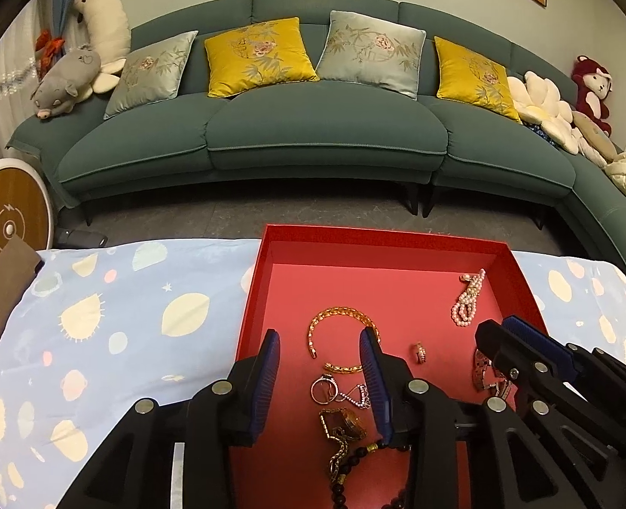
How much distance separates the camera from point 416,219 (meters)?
0.932
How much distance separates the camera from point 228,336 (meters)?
0.202
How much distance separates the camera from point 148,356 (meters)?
0.183
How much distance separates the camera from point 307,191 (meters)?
1.030
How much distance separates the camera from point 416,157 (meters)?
0.695
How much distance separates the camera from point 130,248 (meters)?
0.264
